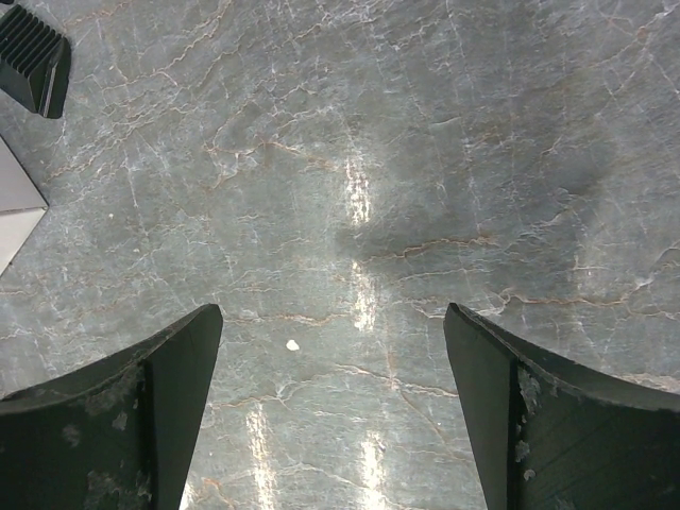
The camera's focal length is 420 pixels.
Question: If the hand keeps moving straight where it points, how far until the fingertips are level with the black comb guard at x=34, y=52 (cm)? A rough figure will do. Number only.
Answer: 15

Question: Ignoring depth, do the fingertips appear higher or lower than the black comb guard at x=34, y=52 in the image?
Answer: lower

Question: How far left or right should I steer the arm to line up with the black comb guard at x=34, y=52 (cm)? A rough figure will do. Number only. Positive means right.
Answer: -16

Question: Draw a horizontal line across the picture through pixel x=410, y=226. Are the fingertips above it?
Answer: no

